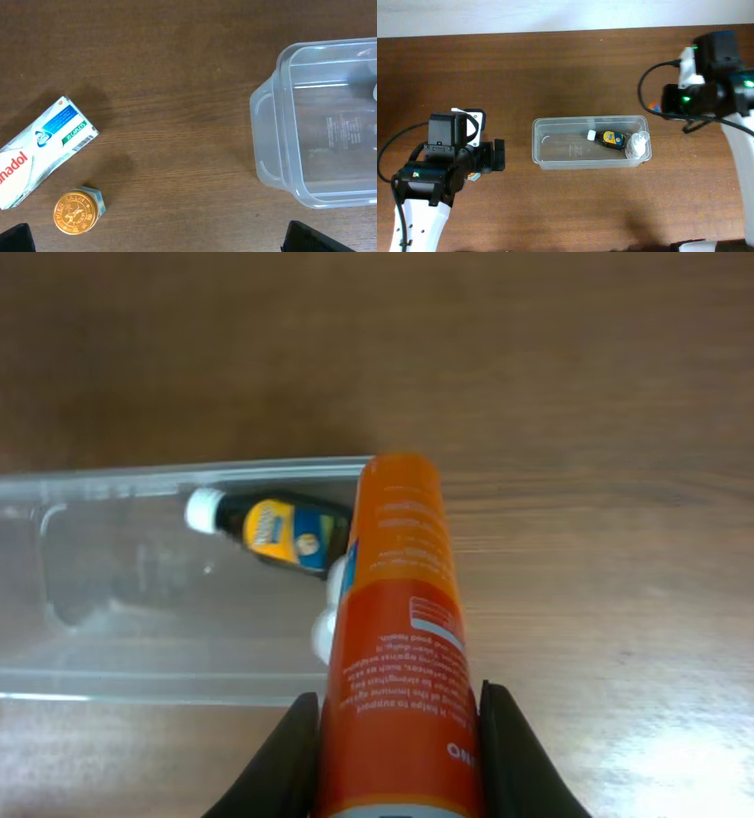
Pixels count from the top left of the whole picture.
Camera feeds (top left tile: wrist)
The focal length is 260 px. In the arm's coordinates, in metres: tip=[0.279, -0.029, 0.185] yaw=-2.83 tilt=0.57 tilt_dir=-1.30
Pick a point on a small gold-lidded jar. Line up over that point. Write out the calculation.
Small gold-lidded jar: at (76, 211)
Spot straight below the gripper: (155, 194)
Gap right in the image ≈ -0.072 m
Gap up in the image ≈ -0.012 m
Image right, in the arm's axes = (cos(yaw), sin(yaw)) = (cos(-2.83), sin(-2.83)) = (-0.952, -0.307)
Image up, in the arm's axes = (-sin(yaw), cos(yaw)) = (0.307, -0.952)
Move = gap right · image right + gap up · image up = -0.072 · (-0.952, -0.307) + (-0.012) · (0.307, -0.952) = (0.065, 0.034) m
Target = tip + move = (0.279, -0.029) + (0.065, 0.034) = (0.344, 0.005) m
Length of the move = √(0.065² + 0.034²) = 0.073 m
Lined up before moving (within 0.02 m)? 0.073 ≥ 0.02, so no
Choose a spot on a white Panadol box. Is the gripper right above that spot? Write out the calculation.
White Panadol box: at (33, 152)
Spot straight below the gripper: (155, 194)
Gap right in the image ≈ -0.121 m
Gap up in the image ≈ 0.042 m
Image right, in the arm's axes = (cos(yaw), sin(yaw)) = (cos(-2.83), sin(-2.83)) = (-0.952, -0.307)
Image up, in the arm's axes = (-sin(yaw), cos(yaw)) = (0.307, -0.952)
Move = gap right · image right + gap up · image up = -0.121 · (-0.952, -0.307) + 0.042 · (0.307, -0.952) = (0.128, -0.003) m
Target = tip + move = (0.279, -0.029) + (0.128, -0.003) = (0.407, -0.032) m
Length of the move = √(0.128² + (-0.003)²) = 0.128 m
Lined up (within 0.02 m)? 0.128 ≥ 0.02, so no
